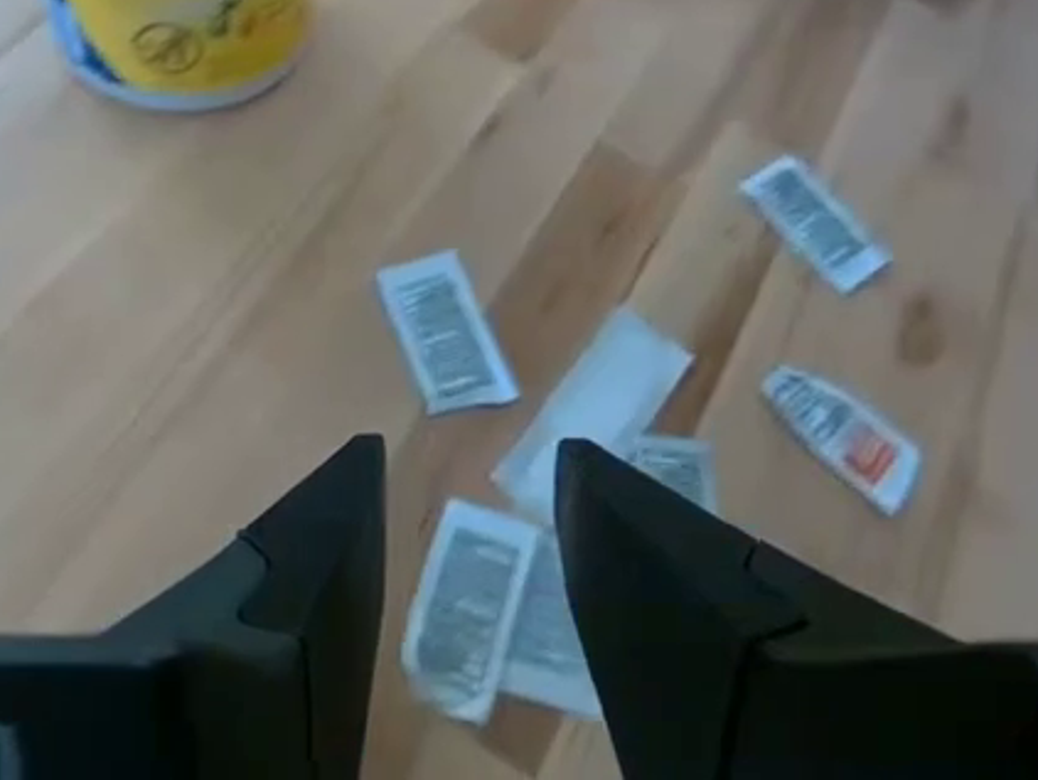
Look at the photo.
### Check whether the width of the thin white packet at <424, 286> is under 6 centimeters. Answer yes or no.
yes

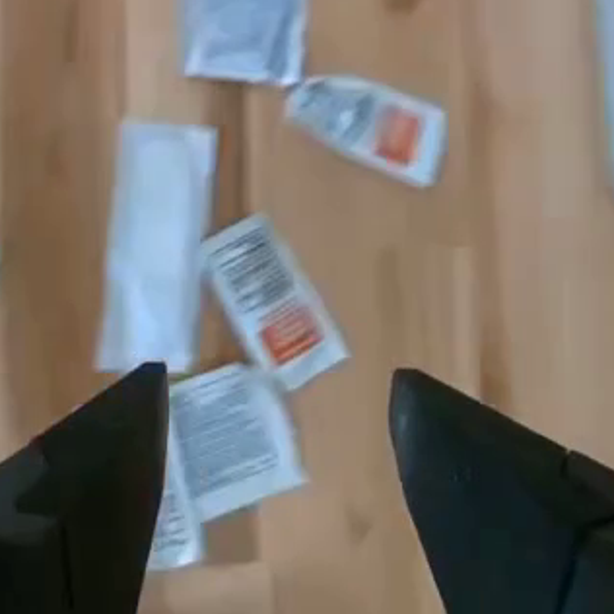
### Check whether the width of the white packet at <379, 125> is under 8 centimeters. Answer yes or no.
yes

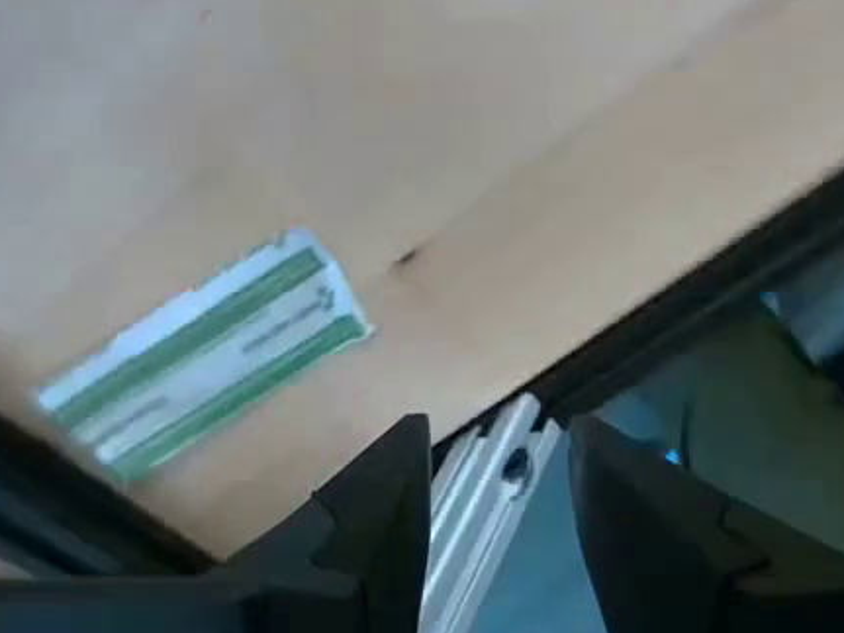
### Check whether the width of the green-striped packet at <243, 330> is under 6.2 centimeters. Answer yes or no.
yes

